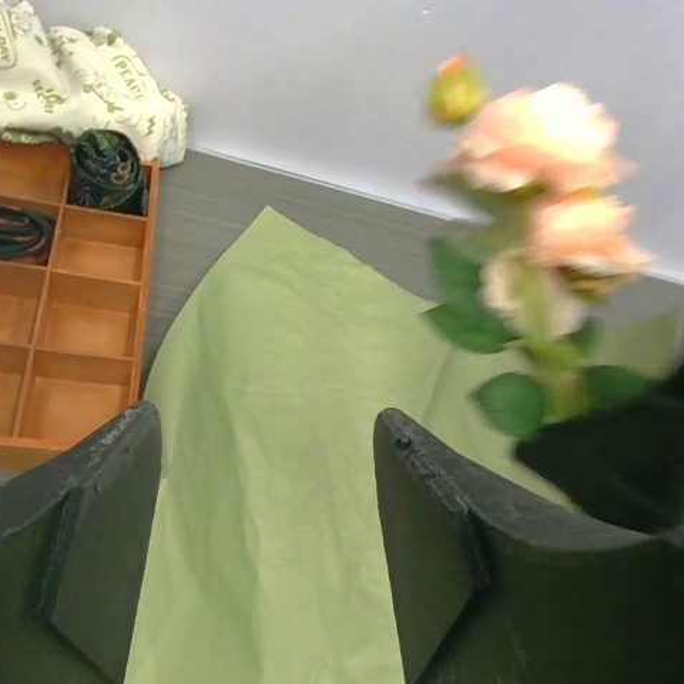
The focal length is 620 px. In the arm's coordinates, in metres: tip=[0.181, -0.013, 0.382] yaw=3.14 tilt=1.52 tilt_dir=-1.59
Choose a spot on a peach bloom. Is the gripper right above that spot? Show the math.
Peach bloom: at (579, 241)
Spot straight below the gripper: (118, 670)
Offset right in the picture ≈ 0.139 m
Offset up in the picture ≈ 0.112 m
Picture right, in the arm's axes = (cos(yaw), sin(yaw)) = (cos(3.14), sin(3.14)) = (-1.000, 0.002)
Picture up, in the arm's axes = (-sin(yaw), cos(yaw)) = (-0.002, -1.000)
Move = offset right × picture right + offset up × picture up = 0.139 × (-1.000, 0.002) + 0.112 × (-0.002, -1.000) = (-0.139, -0.112) m
Goal = tip + move = (0.181, -0.013) + (-0.139, -0.112) = (0.042, -0.125) m
Distance to move = √((-0.139)² + (-0.112)²) = 0.179 m
Lined up (within 0.02 m)? 0.179 ≥ 0.02, so no
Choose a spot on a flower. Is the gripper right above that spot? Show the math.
Flower: at (537, 138)
Spot straight below the gripper: (118, 670)
Offset right in the picture ≈ 0.112 m
Offset up in the picture ≈ 0.142 m
Picture right, in the arm's axes = (cos(yaw), sin(yaw)) = (cos(3.14), sin(3.14)) = (-1.000, 0.002)
Picture up, in the arm's axes = (-sin(yaw), cos(yaw)) = (-0.002, -1.000)
Move = offset right × picture right + offset up × picture up = 0.112 × (-1.000, 0.002) + 0.142 × (-0.002, -1.000) = (-0.112, -0.142) m
Goal = tip + move = (0.181, -0.013) + (-0.112, -0.142) = (0.069, -0.155) m
Distance to move = √((-0.112)² + (-0.142)²) = 0.181 m
Lined up (within 0.02 m)? 0.181 ≥ 0.02, so no
